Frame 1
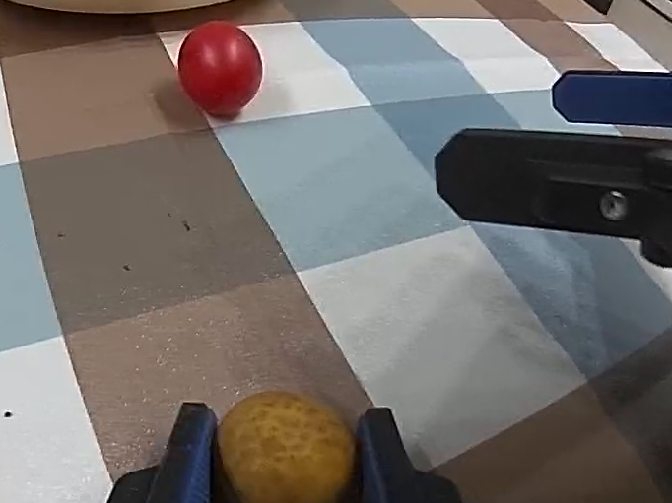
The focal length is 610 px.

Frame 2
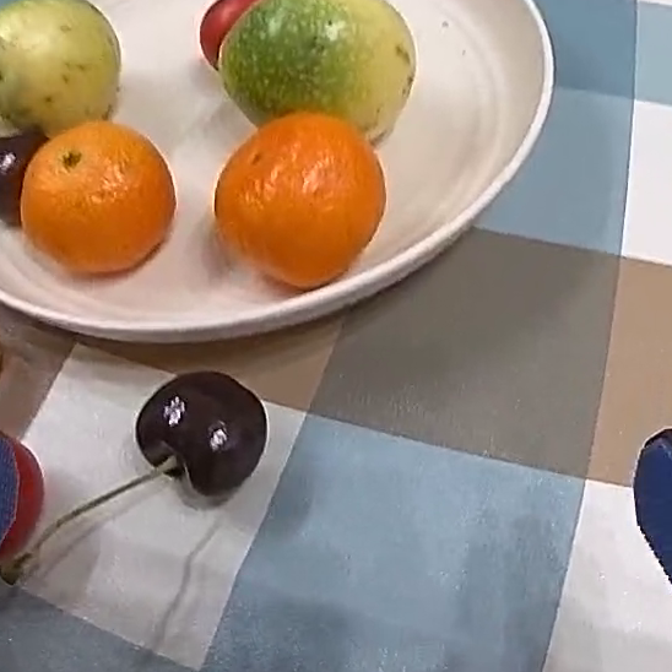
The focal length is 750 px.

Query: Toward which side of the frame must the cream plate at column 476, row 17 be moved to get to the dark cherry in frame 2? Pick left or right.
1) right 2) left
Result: 2)
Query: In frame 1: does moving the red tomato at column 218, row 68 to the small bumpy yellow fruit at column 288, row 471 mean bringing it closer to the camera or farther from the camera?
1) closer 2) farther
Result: 1)
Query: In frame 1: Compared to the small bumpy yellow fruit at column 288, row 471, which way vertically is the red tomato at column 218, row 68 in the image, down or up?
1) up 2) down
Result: 1)
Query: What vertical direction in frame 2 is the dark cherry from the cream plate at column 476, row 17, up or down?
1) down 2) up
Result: 1)
